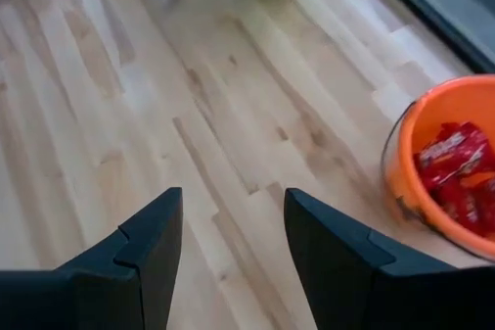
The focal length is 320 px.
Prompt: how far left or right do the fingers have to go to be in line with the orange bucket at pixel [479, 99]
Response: About 0.26 meters right, I think.

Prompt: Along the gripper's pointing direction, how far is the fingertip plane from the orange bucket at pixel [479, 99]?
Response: The orange bucket at pixel [479, 99] is 0.22 meters ahead.

